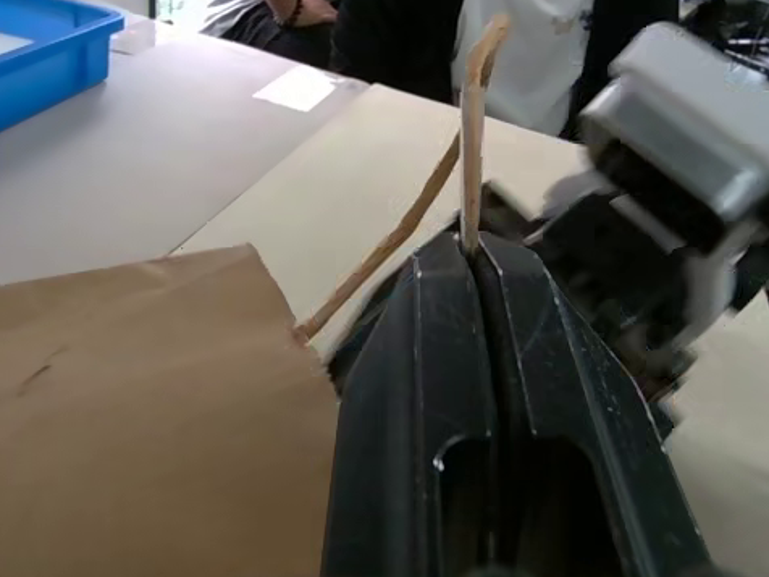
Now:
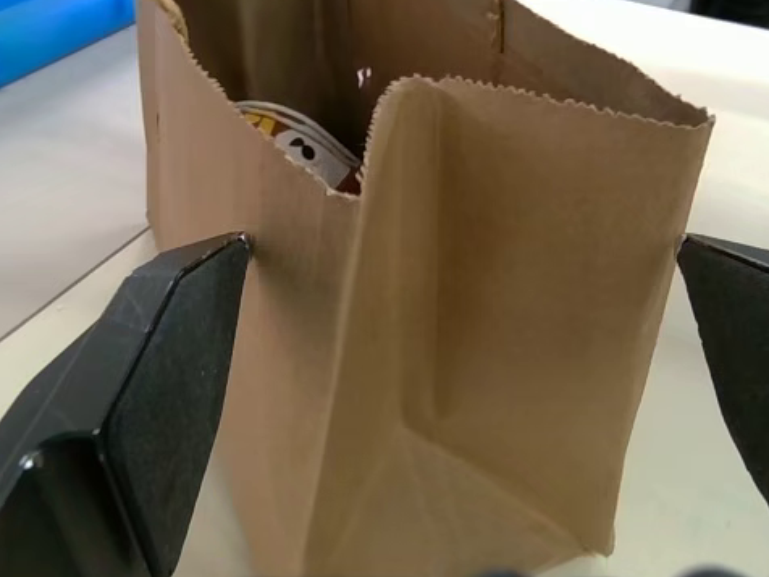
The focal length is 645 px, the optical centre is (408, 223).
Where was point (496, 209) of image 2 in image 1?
out of view
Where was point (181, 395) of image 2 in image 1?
on the gripper
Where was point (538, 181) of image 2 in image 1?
out of view
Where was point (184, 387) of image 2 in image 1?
on the gripper
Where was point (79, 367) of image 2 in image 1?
on the gripper
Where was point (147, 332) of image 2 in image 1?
on the gripper
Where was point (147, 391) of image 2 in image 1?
on the gripper
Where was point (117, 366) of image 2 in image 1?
on the gripper
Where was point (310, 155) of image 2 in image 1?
hidden
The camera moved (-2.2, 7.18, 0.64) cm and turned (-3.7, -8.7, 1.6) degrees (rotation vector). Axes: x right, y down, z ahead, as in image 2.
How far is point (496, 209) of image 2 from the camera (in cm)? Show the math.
Match in image 1: out of view, so can't triangulate
Estimated depth ≈ 11.0 cm
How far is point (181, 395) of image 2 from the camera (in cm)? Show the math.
Match in image 1: it moves with the camera, so can't triangulate
Estimated depth ≈ 7.3 cm
